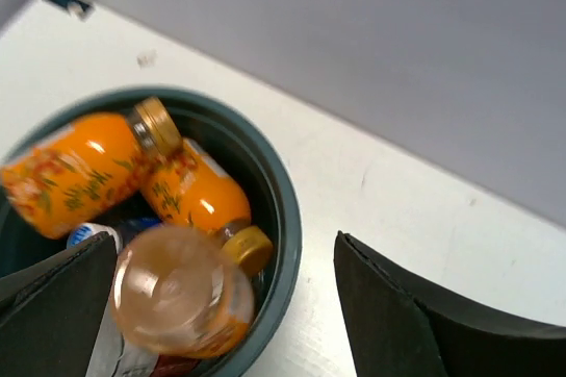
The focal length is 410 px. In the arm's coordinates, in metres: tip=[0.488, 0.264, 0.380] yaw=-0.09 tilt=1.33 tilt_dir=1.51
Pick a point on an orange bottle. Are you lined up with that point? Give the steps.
Orange bottle: pixel (94, 162)
Going straight down, the gripper lands at: (250, 301)
Gap right in the image ≈ -0.100 m
Gap up in the image ≈ 0.084 m
Image right, in the arm's axes = (cos(yaw), sin(yaw)) = (cos(-0.09), sin(-0.09)) = (0.996, -0.090)
Image up, in the arm's axes = (-sin(yaw), cos(yaw)) = (0.090, 0.996)
Move = gap right × image right + gap up × image up = -0.100 × (0.996, -0.090) + 0.084 × (0.090, 0.996) = (-0.092, 0.093) m
New position = tip + move = (0.488, 0.264) + (-0.092, 0.093) = (0.396, 0.357) m
Length of the move = √((-0.092)² + 0.093²) = 0.131 m
Lined up (within 0.02 m)? 0.131 ≥ 0.02, so no
